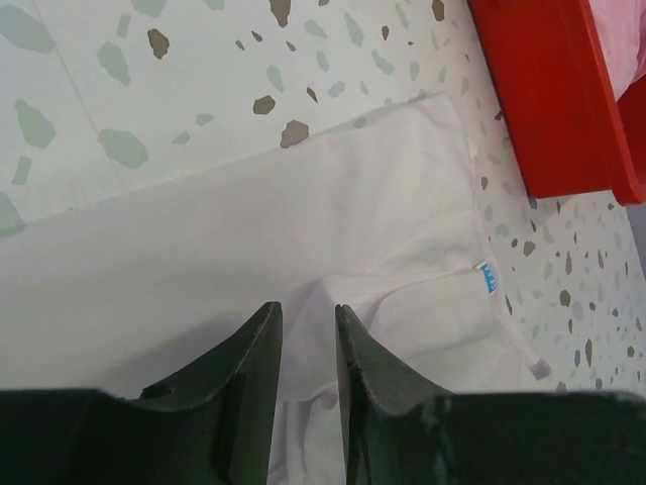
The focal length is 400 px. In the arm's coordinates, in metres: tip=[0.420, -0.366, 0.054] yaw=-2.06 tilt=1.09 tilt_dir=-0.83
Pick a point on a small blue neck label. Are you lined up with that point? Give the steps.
Small blue neck label: at (482, 267)
Spot straight below the gripper: (260, 309)
Offset right in the picture ≈ 0.170 m
Offset up in the picture ≈ 0.029 m
Picture right, in the arm's axes = (cos(yaw), sin(yaw)) = (cos(-2.06), sin(-2.06)) = (-0.470, -0.883)
Picture up, in the arm's axes = (-sin(yaw), cos(yaw)) = (0.883, -0.470)
Move = offset right × picture right + offset up × picture up = 0.170 × (-0.470, -0.883) + 0.029 × (0.883, -0.470) = (-0.054, -0.164) m
Target = tip + move = (0.420, -0.366) + (-0.054, -0.164) = (0.366, -0.530) m
Length of the move = √((-0.054)² + (-0.164)²) = 0.173 m
Lined up (within 0.02 m)? 0.173 ≥ 0.02, so no
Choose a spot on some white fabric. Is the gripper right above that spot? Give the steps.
White fabric: at (357, 217)
Spot straight below the gripper: (260, 309)
Offset right in the picture ≈ 0.056 m
Offset up in the picture ≈ 0.050 m
Picture right, in the arm's axes = (cos(yaw), sin(yaw)) = (cos(-2.06), sin(-2.06)) = (-0.470, -0.883)
Picture up, in the arm's axes = (-sin(yaw), cos(yaw)) = (0.883, -0.470)
Move = offset right × picture right + offset up × picture up = 0.056 × (-0.470, -0.883) + 0.050 × (0.883, -0.470) = (0.018, -0.073) m
Target = tip + move = (0.420, -0.366) + (0.018, -0.073) = (0.438, -0.439) m
Length of the move = √(0.018² + (-0.073)²) = 0.075 m
Lined up (within 0.02 m)? 0.075 ≥ 0.02, so no
